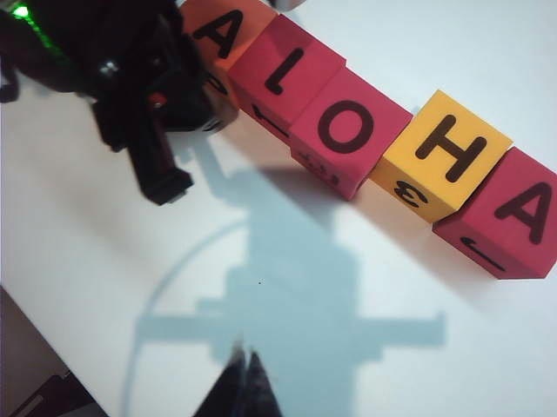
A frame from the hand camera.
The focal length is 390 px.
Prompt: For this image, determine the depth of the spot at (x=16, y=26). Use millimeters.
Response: 133

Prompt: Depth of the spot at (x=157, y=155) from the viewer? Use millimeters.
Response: 147

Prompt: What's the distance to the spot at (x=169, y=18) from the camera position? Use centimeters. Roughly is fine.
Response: 18

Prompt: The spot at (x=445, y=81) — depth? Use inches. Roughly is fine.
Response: 11

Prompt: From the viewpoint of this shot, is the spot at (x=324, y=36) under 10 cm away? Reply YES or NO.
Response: NO

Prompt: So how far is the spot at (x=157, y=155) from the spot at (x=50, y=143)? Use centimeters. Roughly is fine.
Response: 19

